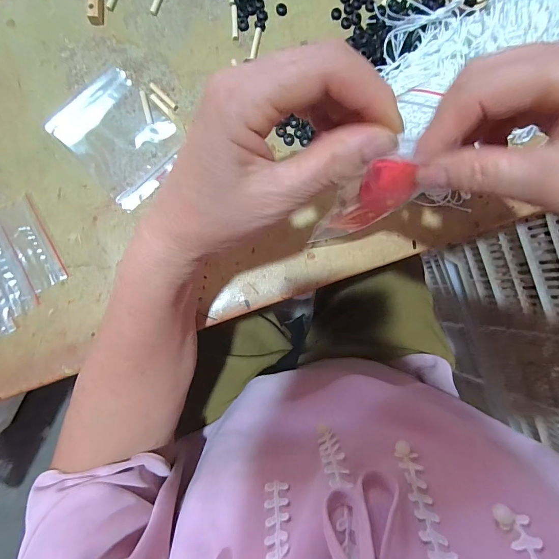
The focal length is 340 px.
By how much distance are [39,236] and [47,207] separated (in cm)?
2.6

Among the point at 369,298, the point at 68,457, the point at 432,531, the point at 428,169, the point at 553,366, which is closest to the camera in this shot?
the point at 428,169

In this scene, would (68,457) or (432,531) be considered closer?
(432,531)

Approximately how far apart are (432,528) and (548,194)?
185mm

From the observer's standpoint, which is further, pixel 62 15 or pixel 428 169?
pixel 62 15

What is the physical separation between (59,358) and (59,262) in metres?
0.081

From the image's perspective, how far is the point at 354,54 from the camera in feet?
0.441

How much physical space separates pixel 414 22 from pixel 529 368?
60.9 cm

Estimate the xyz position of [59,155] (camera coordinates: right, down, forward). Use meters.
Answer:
(-0.193, -0.109, 0.292)

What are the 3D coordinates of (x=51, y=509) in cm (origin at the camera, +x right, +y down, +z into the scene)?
(-15.5, 15.6, 22.8)

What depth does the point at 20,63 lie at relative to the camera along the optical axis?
29.4 cm

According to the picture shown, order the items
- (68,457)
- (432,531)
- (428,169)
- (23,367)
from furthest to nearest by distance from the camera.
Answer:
1. (23,367)
2. (68,457)
3. (432,531)
4. (428,169)

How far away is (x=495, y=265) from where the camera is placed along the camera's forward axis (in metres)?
0.632

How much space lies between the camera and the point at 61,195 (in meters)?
0.290

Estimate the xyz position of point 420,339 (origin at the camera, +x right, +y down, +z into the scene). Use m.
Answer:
(0.197, 0.084, 0.485)

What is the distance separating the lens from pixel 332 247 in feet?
0.981

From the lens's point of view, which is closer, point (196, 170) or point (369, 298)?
point (196, 170)

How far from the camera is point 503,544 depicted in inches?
7.42

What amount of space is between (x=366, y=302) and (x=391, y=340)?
6.2 centimetres

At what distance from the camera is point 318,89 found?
134mm

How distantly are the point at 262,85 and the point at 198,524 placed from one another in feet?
0.818

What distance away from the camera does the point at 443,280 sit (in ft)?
2.632

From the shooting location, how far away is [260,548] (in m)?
0.201
